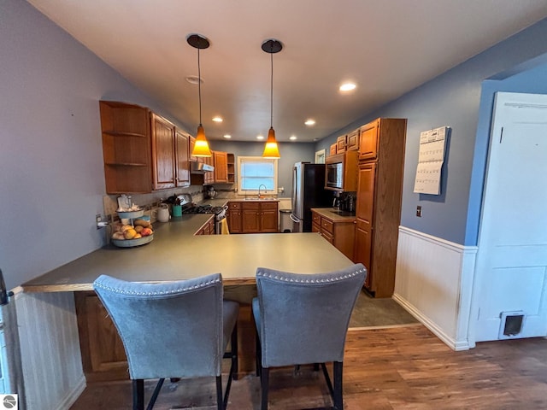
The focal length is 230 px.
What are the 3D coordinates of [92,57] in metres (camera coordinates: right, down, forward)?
(-1.40, -1.14, 1.76)

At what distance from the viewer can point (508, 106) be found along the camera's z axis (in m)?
1.78

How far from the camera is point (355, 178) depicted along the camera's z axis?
3.28 metres

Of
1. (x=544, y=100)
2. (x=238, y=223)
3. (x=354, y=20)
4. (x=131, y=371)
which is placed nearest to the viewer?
(x=131, y=371)

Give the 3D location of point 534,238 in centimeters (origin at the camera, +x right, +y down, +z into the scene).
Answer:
(226, 29, 196)

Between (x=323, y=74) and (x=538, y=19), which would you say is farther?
(x=323, y=74)

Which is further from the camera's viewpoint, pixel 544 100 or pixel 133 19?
pixel 544 100

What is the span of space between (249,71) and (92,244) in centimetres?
197

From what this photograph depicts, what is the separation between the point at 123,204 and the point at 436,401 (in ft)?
9.49

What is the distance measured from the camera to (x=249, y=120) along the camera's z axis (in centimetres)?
389

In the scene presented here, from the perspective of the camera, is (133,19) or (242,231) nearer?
(133,19)

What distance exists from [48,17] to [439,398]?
3469 mm

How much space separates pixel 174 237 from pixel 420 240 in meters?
2.52

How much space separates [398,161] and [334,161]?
3.96 feet

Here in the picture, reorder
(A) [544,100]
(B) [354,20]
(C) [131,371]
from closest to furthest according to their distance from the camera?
(C) [131,371], (B) [354,20], (A) [544,100]

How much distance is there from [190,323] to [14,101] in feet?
4.73

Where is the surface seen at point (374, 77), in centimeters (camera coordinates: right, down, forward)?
(98, -124, 219)

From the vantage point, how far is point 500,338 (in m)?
2.07

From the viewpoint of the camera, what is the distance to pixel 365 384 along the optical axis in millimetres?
1634

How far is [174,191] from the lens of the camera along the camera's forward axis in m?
3.92

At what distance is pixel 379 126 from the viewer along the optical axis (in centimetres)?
259

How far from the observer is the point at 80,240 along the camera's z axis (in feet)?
5.40

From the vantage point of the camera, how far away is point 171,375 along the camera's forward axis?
1.18 meters
